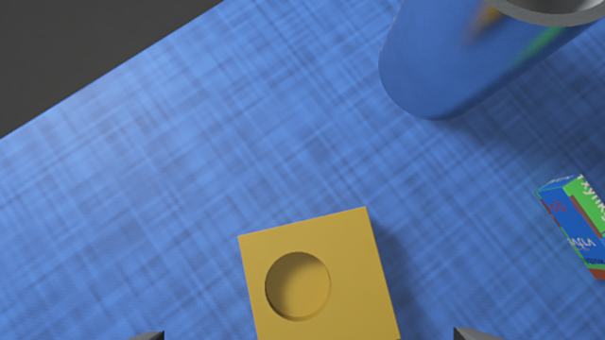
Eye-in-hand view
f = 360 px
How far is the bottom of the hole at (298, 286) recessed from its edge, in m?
0.01 m.
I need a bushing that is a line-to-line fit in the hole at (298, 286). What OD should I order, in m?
0.03 m.
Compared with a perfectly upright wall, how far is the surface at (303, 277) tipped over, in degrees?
90 deg.
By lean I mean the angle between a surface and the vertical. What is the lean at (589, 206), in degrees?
90 deg.
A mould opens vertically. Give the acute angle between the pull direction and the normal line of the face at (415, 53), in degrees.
89 deg.
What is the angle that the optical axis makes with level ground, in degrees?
79 deg.
